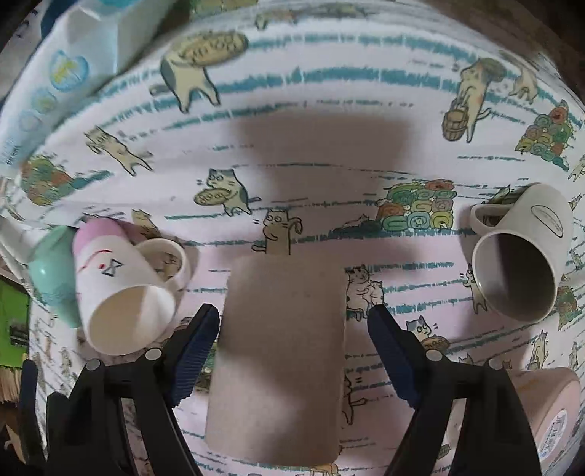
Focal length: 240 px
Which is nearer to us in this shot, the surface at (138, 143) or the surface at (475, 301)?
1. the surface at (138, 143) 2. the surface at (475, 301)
1. the surface at (138, 143)
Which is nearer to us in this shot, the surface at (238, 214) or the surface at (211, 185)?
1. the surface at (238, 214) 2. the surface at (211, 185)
2. the surface at (211, 185)
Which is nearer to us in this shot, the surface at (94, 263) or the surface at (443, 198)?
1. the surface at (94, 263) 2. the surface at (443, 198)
1. the surface at (94, 263)
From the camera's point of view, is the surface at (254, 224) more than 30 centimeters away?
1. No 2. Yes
1. No
